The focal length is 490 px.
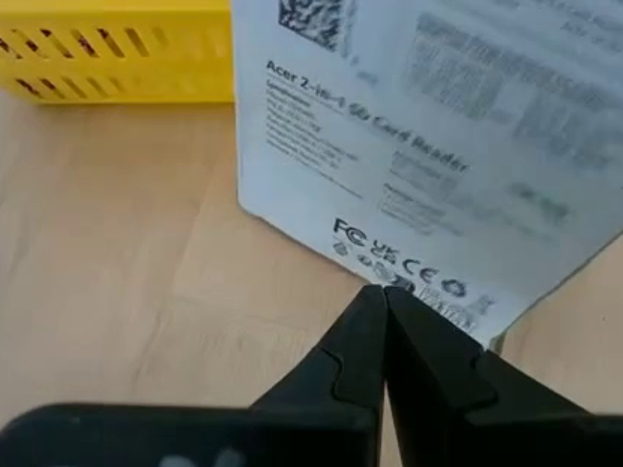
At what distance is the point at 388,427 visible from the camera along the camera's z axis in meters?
0.136

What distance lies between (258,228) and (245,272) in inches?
0.58

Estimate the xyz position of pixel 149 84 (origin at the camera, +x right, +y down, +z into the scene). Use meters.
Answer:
(-0.050, -0.046, 0.151)

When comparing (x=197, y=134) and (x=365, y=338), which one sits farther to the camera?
(x=197, y=134)

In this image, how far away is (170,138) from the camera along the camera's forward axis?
6.53 inches

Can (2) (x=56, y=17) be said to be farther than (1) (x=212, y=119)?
No

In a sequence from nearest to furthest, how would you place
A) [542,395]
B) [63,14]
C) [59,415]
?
[59,415] < [542,395] < [63,14]

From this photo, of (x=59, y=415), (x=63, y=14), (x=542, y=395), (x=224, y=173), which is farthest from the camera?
(x=224, y=173)

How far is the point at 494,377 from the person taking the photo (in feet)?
0.212

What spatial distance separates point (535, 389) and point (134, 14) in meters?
0.115

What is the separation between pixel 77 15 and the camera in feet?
0.382

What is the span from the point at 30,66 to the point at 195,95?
4.7 centimetres

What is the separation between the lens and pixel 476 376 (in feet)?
0.214

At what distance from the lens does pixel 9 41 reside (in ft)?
0.415

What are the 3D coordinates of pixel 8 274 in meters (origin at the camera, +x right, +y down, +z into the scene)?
(-0.092, 0.012, 0.149)

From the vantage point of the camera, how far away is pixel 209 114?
169 millimetres

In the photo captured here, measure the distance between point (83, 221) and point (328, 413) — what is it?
14.1 centimetres

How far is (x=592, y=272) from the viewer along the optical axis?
15.2 centimetres

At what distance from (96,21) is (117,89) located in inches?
1.47

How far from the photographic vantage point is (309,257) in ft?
0.500

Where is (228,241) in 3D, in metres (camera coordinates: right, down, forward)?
(-0.026, 0.002, 0.154)

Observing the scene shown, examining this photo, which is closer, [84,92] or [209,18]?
[209,18]
